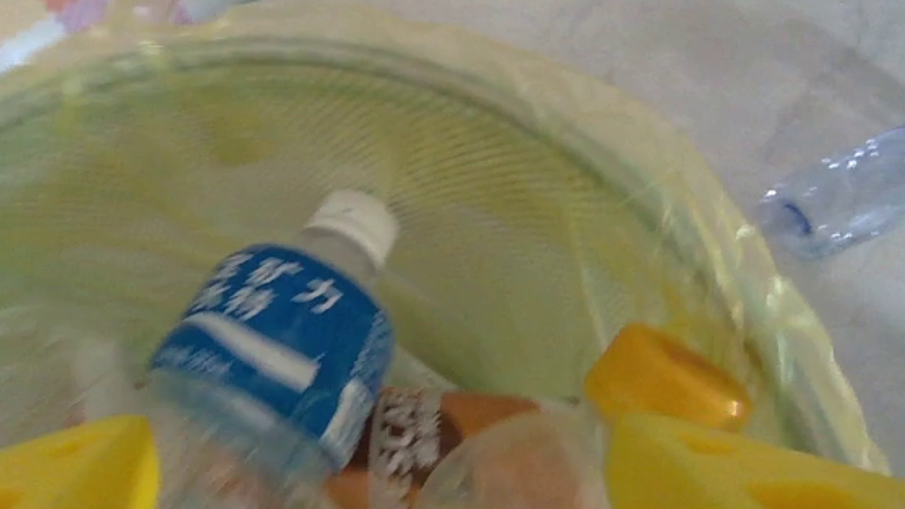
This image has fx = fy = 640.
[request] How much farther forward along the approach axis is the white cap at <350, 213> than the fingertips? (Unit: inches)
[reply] 5.1 inches
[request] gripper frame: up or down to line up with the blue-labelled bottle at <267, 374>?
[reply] down
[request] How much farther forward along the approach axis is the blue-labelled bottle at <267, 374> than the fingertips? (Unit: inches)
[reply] 2.4 inches
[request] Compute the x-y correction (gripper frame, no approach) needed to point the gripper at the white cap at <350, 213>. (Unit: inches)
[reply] left: 0.4 inches; down: 1.1 inches
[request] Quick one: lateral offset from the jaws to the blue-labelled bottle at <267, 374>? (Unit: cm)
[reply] left: 2.9 centimeters
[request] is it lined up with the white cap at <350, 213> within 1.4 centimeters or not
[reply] no
